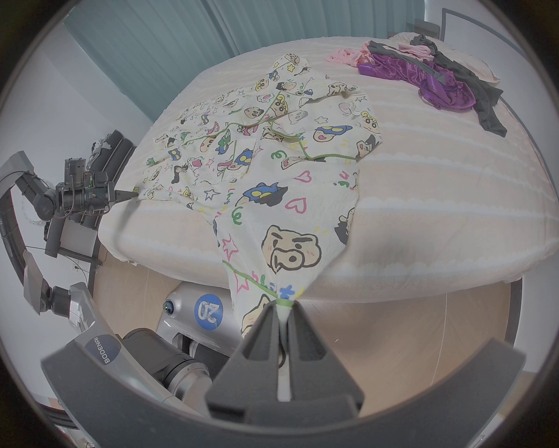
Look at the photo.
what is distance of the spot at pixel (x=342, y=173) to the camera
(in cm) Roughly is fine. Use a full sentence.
The camera is separated from the spot at pixel (x=342, y=173) by 16 cm.
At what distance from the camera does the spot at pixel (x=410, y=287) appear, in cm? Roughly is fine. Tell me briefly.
The depth of the spot at pixel (x=410, y=287) is 13 cm.
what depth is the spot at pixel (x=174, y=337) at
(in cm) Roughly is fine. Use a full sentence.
The image puts the spot at pixel (x=174, y=337) at a depth of 36 cm.
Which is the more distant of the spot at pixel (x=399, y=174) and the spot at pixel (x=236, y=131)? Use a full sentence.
Depth comparison of the spot at pixel (x=399, y=174) and the spot at pixel (x=236, y=131): the farther is the spot at pixel (x=236, y=131).
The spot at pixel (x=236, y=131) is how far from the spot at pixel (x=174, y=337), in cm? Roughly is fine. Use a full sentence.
The straight-line distance between the spot at pixel (x=174, y=337) and the spot at pixel (x=236, y=131) is 62 cm.
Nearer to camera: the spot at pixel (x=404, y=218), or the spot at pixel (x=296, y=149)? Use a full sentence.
Of the spot at pixel (x=404, y=218) and the spot at pixel (x=296, y=149), the shallower in depth is the spot at pixel (x=404, y=218).
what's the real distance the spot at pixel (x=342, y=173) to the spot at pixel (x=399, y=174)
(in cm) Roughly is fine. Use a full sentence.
distance from the spot at pixel (x=342, y=173) to the spot at pixel (x=399, y=174) is roughly 9 cm
